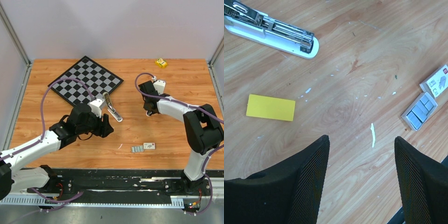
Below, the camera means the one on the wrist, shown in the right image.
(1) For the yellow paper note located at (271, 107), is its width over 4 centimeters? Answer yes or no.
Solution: no
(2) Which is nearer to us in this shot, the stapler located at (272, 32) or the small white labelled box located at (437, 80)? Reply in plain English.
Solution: Comparing how far the stapler located at (272, 32) and the small white labelled box located at (437, 80) are from the camera, the nearer is the stapler.
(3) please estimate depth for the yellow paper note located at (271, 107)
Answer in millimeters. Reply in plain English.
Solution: The camera sees the yellow paper note located at (271, 107) at a depth of 230 millimeters.
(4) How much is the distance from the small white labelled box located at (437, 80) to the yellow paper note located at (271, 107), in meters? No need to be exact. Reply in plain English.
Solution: The 3D distance between the small white labelled box located at (437, 80) and the yellow paper note located at (271, 107) comes to 0.24 meters.
